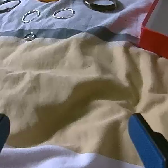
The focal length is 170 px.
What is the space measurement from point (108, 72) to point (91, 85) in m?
0.029

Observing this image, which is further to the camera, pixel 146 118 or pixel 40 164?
pixel 146 118

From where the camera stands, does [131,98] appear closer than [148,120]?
No

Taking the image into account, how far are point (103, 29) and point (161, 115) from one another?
6.25 inches

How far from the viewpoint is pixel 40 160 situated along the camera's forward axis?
14.2 cm

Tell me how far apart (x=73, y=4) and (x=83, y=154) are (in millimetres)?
295

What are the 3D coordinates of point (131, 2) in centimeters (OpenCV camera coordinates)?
(10.8, -17.5, 33.7)

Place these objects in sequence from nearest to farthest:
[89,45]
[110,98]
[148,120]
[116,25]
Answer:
[148,120]
[110,98]
[89,45]
[116,25]

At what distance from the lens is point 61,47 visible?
0.231m

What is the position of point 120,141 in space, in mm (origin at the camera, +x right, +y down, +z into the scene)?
(36, 56, 158)

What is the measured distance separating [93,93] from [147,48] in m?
0.112

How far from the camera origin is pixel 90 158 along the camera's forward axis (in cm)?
14.0

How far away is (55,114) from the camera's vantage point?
178mm

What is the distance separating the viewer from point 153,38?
0.220 m

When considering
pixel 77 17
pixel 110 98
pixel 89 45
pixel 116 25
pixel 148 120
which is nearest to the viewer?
pixel 148 120

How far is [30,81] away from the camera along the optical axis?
0.193 m

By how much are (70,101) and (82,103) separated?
0.014 meters

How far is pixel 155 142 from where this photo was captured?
8.3cm

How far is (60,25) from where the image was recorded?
27.8 centimetres

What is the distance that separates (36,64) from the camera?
22.1 centimetres

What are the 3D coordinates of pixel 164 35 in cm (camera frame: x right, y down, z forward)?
(10.9, -6.2, 20.6)

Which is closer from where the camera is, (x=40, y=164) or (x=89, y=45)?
(x=40, y=164)

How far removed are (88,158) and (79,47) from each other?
14.6 cm
